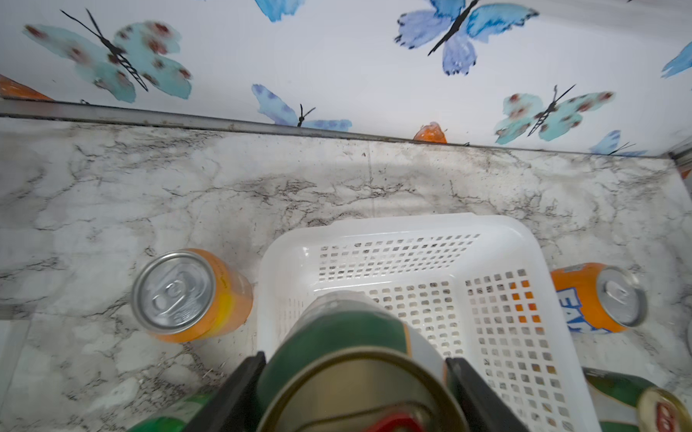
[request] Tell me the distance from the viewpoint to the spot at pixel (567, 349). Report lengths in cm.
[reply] 21.5 cm
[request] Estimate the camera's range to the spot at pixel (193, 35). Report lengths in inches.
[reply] 10.8 in
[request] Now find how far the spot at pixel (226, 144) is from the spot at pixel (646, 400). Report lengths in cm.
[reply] 49.2 cm
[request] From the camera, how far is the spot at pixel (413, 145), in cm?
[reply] 39.3 cm
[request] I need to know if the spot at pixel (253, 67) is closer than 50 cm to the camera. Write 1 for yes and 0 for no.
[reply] 1
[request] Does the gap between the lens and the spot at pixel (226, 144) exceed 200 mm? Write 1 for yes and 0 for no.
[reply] 1
